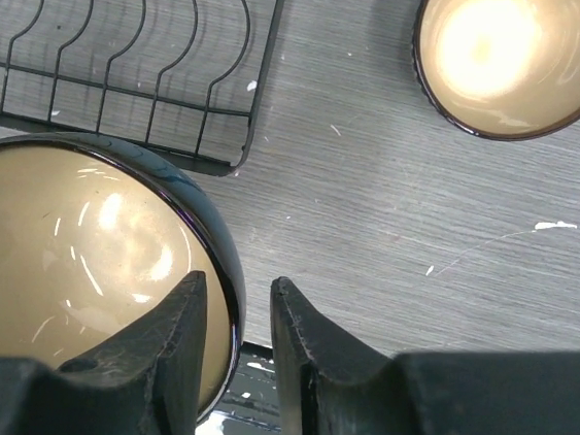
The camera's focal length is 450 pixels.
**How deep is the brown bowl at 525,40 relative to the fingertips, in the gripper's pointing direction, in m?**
Roughly 0.18 metres ahead of the tips.

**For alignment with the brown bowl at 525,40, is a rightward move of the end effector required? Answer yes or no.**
yes

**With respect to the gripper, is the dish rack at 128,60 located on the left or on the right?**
Hmm, left.

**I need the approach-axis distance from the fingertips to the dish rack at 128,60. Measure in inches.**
8 inches more.

